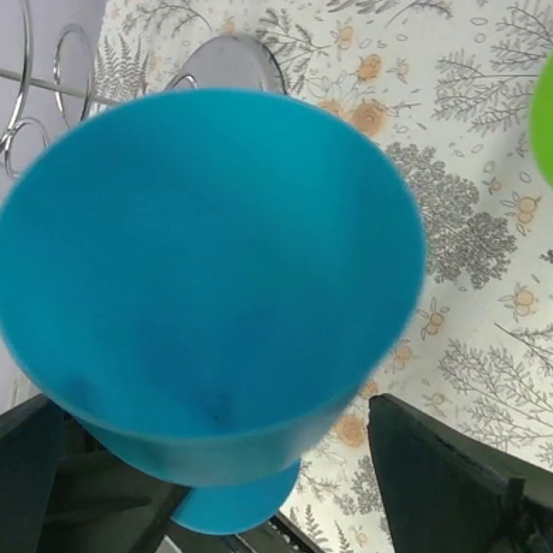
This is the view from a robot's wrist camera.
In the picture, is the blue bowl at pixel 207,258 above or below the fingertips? above
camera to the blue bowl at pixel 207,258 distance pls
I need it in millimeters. 163
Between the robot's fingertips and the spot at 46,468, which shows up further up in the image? the robot's fingertips
